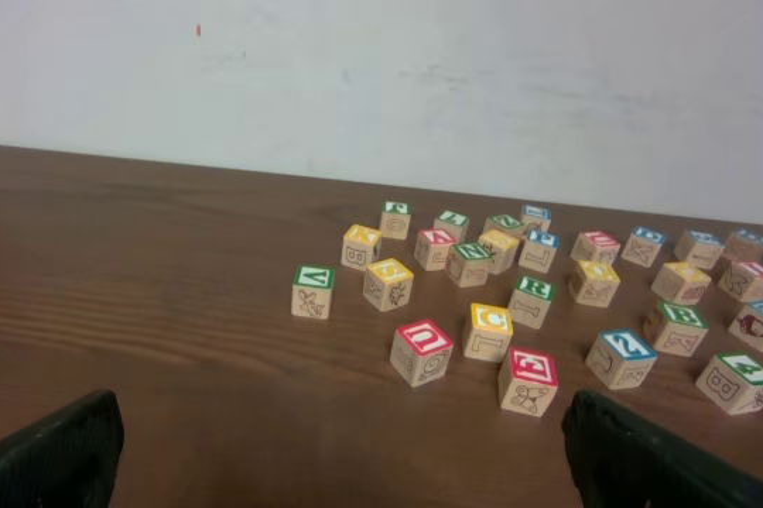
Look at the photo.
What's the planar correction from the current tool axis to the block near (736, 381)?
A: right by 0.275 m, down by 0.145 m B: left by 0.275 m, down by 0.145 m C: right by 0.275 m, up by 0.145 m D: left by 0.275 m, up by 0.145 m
A
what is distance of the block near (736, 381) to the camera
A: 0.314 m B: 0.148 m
A
